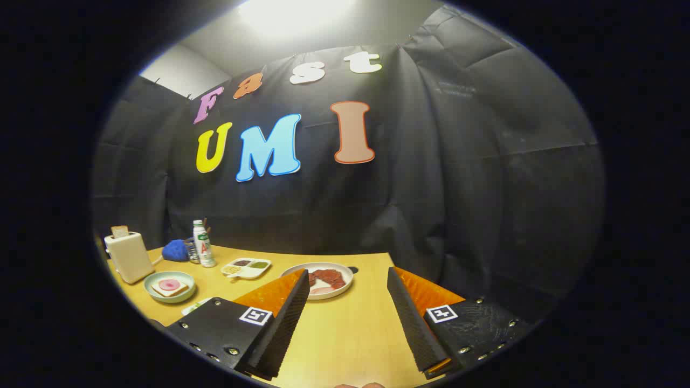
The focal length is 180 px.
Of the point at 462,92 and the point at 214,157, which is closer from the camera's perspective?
the point at 462,92

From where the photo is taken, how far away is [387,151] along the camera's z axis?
0.596 meters

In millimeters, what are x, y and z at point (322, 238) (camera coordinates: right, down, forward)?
(-99, 153, 613)

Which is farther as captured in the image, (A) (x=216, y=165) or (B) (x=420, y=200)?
(A) (x=216, y=165)

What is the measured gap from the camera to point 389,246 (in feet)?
1.914

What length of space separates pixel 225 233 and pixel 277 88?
85.8cm

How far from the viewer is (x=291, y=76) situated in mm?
644

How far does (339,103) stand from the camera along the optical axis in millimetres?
606

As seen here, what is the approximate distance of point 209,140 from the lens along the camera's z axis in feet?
2.308

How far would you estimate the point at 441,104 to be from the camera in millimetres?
462

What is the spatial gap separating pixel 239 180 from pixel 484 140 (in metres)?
0.979

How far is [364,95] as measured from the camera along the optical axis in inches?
23.32

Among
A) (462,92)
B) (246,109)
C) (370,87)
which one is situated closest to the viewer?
(462,92)

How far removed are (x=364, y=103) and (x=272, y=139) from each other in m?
0.406

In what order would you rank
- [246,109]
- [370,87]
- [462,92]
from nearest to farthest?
1. [462,92]
2. [370,87]
3. [246,109]

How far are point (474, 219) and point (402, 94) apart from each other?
0.577 m

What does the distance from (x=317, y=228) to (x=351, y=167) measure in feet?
0.907

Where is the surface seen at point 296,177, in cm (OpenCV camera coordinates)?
(-19.9, -9.9, 62.6)

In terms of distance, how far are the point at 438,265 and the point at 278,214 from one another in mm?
648

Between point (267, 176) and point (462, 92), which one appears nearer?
point (462, 92)

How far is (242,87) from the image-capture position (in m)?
0.699

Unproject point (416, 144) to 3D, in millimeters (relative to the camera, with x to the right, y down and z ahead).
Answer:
(236, -228, 564)

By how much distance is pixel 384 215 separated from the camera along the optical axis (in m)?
0.590
